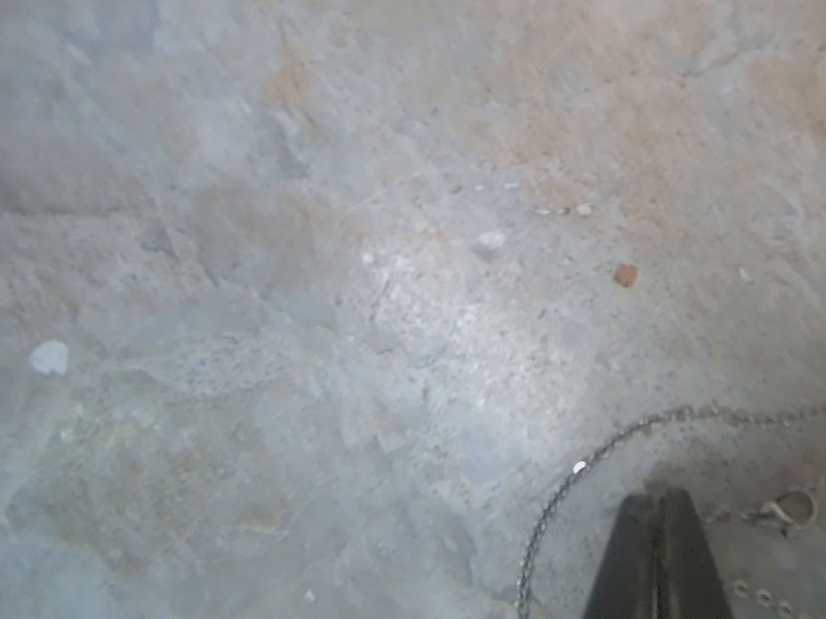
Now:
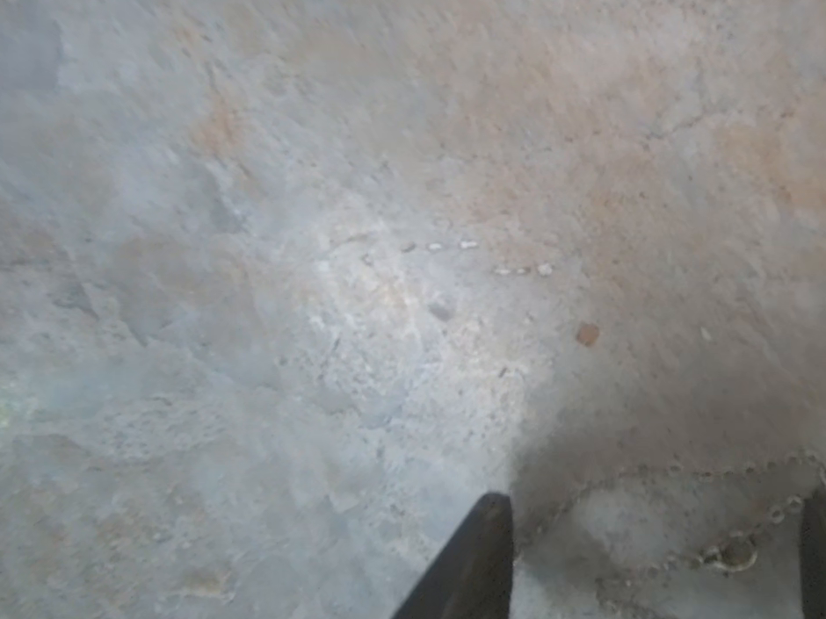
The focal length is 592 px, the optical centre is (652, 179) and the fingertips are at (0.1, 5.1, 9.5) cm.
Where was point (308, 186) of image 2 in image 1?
[365, 132]
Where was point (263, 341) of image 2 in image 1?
[320, 282]
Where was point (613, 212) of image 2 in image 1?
[650, 150]
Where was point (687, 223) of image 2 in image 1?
[724, 161]
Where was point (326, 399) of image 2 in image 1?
[376, 339]
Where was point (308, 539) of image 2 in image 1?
[356, 479]
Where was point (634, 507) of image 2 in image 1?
[672, 455]
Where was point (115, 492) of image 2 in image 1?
[186, 427]
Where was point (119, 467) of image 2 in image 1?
[190, 403]
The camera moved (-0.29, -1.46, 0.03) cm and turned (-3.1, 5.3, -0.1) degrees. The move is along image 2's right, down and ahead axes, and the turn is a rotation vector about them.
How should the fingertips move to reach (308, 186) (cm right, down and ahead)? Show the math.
Same point in image 1: (365, 132)
Lens distortion: small
With the camera's turn undone = (365, 132) rotated by (3.1, -5.3, 0.1) degrees = (292, 96)
Parallax in y = 96 − 186 = -90 px
Pixels from centre = 96 − 179 = -83 px
Depth = (focal length × move down − pixels from centre × move ahead) / parallax = (592 × (-1.46) − (-83) × 0.03) / (-90) = (-864.32 − (-2.49)) / (-90) = -861.83 / (-90) = 9.6 cm
Right of the camera = (x − centre x) × depth / focal length = (308 − 652) × 9.6 / 592 = -5.6 cm
Down from the camera = (y − centre y) × depth / focal length = (186 − 179) × 9.6 / 592 = 0.1 cm
Offset = (right, down, depth) − fingertips = (-5.6, 0.1, 9.6) − (0.1, 5.1, 9.5) = (-5.7, -5.0, 0.1) cm
Would the fingertips close on that exact spot? no
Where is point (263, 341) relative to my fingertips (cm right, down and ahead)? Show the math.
Same point in image 1: (320, 282)
Lens distortion: small
With the camera's turn undone = (320, 282) rotated by (3.1, -5.3, 0.1) degrees = (247, 254)
Parallax in y = 254 − 341 = -87 px
Pixels from centre = 254 − 179 = 75 px
Depth = (focal length × move down − pixels from centre × move ahead) / parallax = (592 × (-1.46) − 75 × 0.03) / (-87) = (-864.32 − 2.25) / (-87) = -866.57 / (-87) = 10.0 cm
Right of the camera ≈ -6.5 cm
Down from the camera ≈ 2.5 cm
Offset = (right, down, depth) − fingertips = (-6.5, 2.5, 10.0) − (0.1, 5.1, 9.5) = (-6.6, -2.6, 0.5) cm
Would the fingertips close on that exact spot? no
